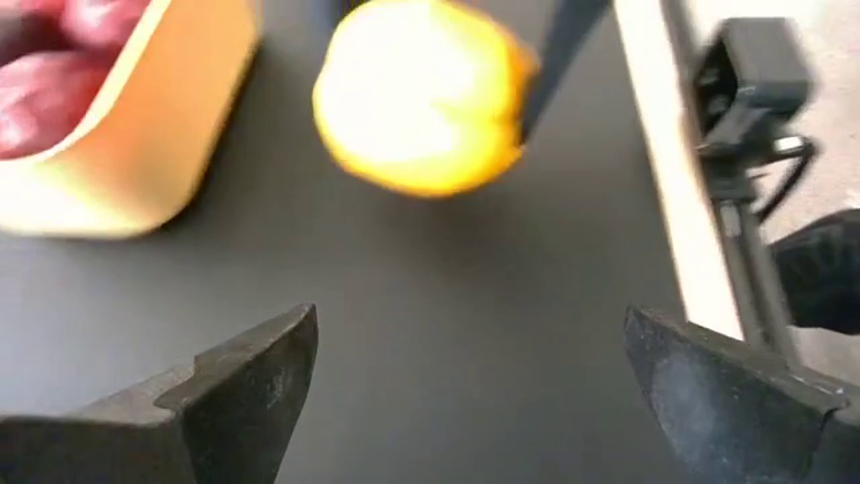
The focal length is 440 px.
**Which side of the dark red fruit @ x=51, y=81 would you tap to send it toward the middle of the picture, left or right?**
left

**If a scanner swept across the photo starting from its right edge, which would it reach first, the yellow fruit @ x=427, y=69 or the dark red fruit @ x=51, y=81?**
the yellow fruit

